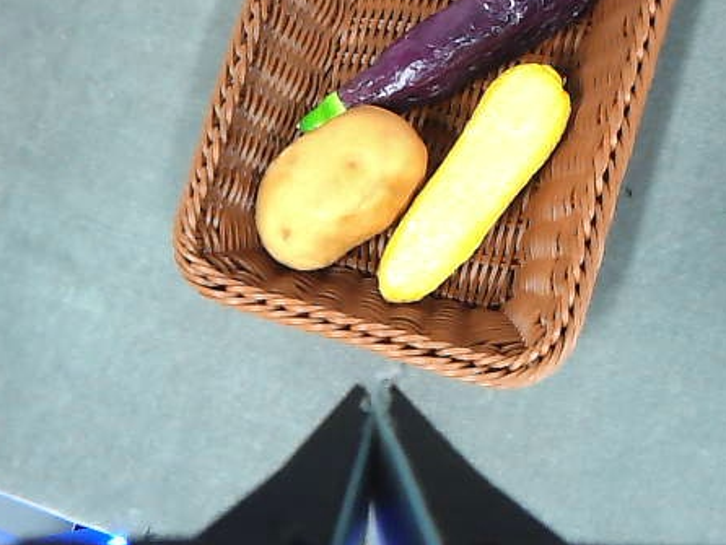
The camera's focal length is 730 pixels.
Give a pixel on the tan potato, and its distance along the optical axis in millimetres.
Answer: (339, 184), 337 mm
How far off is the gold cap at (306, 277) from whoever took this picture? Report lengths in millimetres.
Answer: I don't see the gold cap anywhere in the frame.
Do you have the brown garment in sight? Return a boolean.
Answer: False
